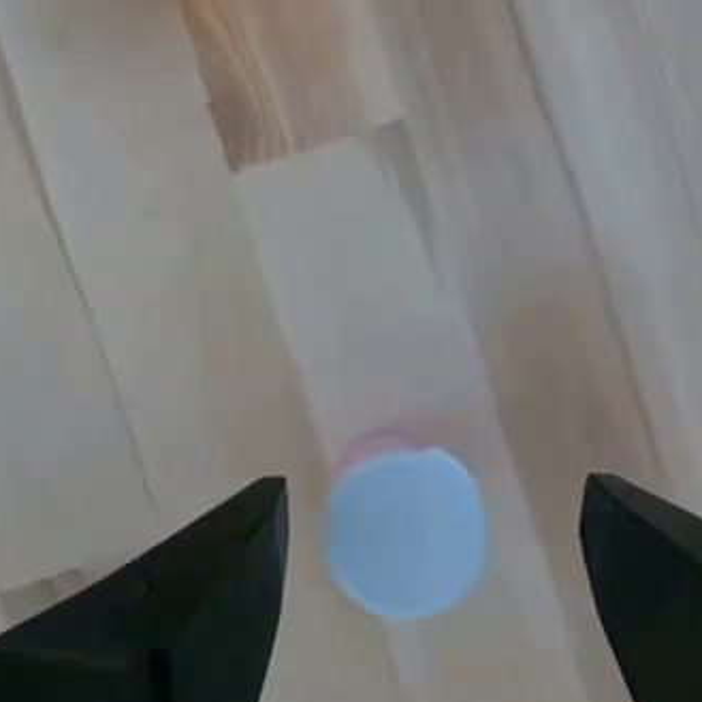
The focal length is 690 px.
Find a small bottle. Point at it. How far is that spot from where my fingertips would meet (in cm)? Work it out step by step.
Where the fingertips would meet: at (441, 509), depth ≈ 10.9 cm
Small bottle: at (404, 545), depth ≈ 10.8 cm
Ahead = object depth − fingertip depth = 10.8 − 10.9 = -0.1 cm
Right of the fingertips ≈ -0.6 cm
Down from the fingertips ≈ 0.5 cm
Total distance = √(ahead² + right² + down²) = √((-0.1)² + (-0.6)² + 0.5²) = 0.8 cm
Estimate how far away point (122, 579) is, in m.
0.07
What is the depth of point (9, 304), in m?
0.17
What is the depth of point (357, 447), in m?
0.17
